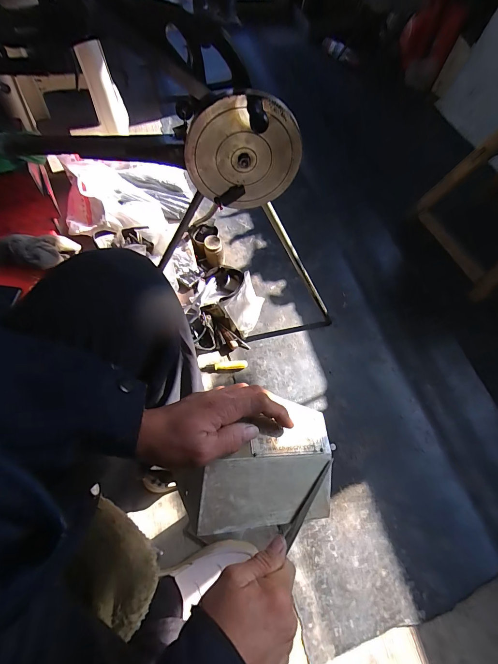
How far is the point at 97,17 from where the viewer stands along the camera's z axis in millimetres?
351

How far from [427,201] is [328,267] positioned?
0.34m

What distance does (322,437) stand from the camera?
36.1 cm

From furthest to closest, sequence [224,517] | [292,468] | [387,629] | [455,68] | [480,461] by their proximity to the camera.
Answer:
[455,68] > [480,461] > [387,629] > [292,468] > [224,517]

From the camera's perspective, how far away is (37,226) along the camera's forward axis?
2.582 feet

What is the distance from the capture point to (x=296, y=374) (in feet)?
2.47

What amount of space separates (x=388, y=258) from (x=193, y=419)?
84.1 cm

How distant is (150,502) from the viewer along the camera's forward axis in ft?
2.02

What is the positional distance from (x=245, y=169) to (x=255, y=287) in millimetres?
400

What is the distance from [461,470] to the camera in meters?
0.69

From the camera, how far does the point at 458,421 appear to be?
0.73 m

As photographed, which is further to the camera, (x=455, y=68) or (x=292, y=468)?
(x=455, y=68)

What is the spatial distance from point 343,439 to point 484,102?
1.39 metres

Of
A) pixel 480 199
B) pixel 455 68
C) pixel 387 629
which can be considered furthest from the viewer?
pixel 455 68

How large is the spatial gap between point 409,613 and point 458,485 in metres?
0.26

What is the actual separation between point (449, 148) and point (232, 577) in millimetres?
1698

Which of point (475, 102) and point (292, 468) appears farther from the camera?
point (475, 102)

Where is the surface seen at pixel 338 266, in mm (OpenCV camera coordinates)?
(253, -187, 894)

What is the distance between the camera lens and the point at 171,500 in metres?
0.62

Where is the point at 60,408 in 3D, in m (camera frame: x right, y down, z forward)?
(-0.164, 0.067, 0.275)

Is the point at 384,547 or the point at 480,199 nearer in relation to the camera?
the point at 384,547

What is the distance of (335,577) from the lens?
1.945 ft

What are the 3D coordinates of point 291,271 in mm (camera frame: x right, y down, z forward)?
(118, -169, 881)
